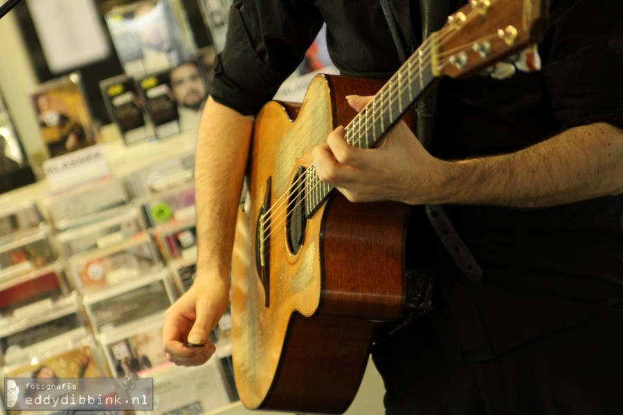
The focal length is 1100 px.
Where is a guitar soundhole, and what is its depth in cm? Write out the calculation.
Location: (296, 213)
Edge pixels: (293, 254), (299, 167)
Span in the image = √((299 − 293)² + (254 − 167)²) = 87 px
Real span ≈ 9.9 cm
Depth = focal length × real span / span in the image = 1100 × 9.9 / 87 = 125.2 cm
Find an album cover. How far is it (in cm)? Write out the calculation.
Location: (114, 263)
Edge pixels: (73, 277), (156, 250)
Span in the image = √((156 − 73)² + (277 − 250)²) = 87 px
Real span ≈ 14.4 cm
Depth = focal length × real span / span in the image = 1100 × 14.4 / 87 = 182.1 cm
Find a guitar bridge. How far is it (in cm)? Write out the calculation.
Location: (264, 244)
Edge pixels: (265, 305), (269, 176)
Span in the image = √((269 − 265)² + (305 − 176)²) = 129 px
Real span ≈ 16.0 cm
Depth = focal length × real span / span in the image = 1100 × 16.0 / 129 = 136.4 cm
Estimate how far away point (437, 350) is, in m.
1.26
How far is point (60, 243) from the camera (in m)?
1.81
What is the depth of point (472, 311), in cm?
119.7
